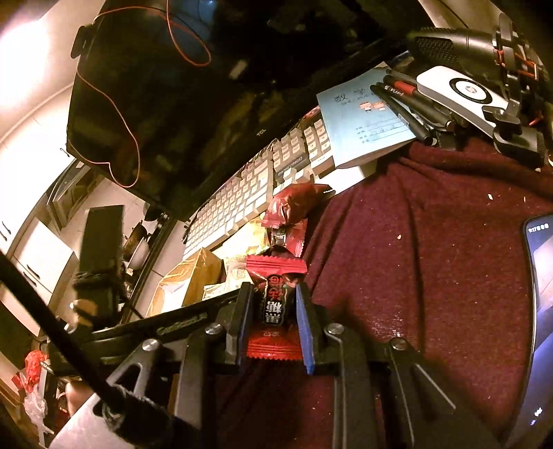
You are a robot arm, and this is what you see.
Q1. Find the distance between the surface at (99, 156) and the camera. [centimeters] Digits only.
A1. 34.2

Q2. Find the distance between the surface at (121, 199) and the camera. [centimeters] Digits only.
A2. 141.9

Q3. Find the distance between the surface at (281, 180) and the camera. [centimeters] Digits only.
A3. 28.4

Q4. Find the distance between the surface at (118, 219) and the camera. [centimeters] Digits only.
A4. 10.7

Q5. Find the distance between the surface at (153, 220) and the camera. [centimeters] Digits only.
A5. 144.7

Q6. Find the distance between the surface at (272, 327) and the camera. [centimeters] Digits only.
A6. 10.7

